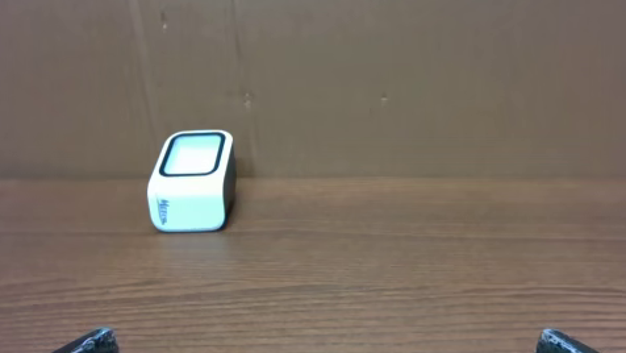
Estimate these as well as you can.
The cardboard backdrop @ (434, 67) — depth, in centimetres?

57.1 centimetres.

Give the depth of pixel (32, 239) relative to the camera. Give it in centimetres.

51.7 centimetres.

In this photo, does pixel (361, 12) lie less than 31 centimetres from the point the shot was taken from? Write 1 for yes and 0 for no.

0

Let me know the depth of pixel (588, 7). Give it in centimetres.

52.2 centimetres.

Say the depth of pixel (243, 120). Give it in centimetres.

62.8 centimetres.

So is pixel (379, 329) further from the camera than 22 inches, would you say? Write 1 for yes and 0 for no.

0

